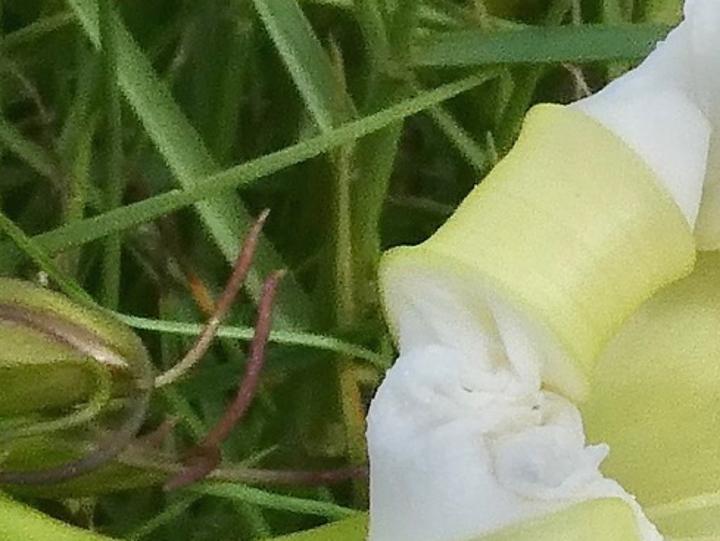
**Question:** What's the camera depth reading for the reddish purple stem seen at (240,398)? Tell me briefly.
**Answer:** The depth is 165 mm.

